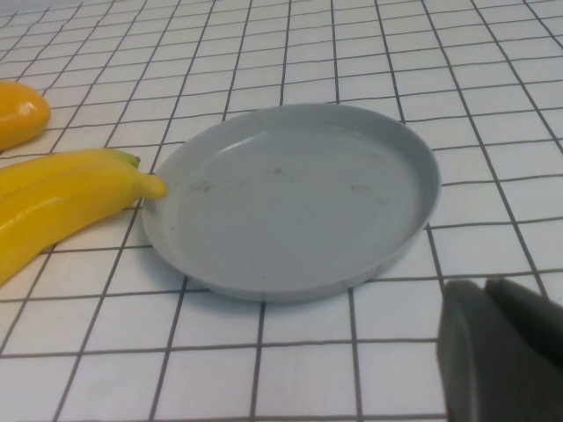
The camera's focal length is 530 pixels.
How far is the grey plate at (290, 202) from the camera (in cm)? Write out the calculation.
Real span ≈ 18.6 cm
Edges: (145, 229), (439, 177)
Span in pixels = √((439 − 145)² + (229 − 177)²) = 299 px
Depth = focal length × real span / span in pixels = 530 × 18.6 / 299 = 33.0 cm
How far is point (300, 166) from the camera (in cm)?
38.2
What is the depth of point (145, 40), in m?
0.619
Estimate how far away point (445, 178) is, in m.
0.357
